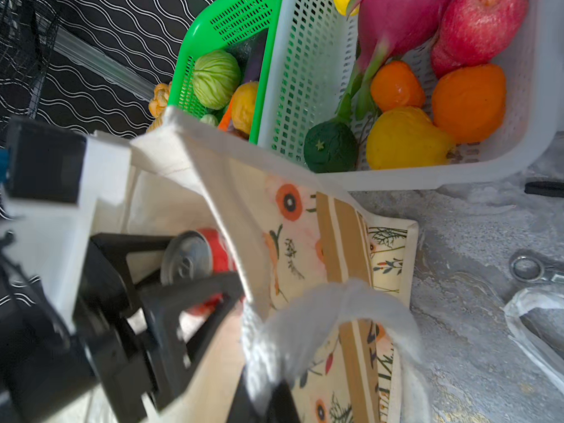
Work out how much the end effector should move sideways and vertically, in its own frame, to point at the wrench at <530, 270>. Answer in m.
Move the gripper 0.239 m right and 0.061 m down.
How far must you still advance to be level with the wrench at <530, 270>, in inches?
5.4 in from the fingertips.
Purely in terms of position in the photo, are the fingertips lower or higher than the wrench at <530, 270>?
In the photo, the fingertips appear lower than the wrench at <530, 270>.
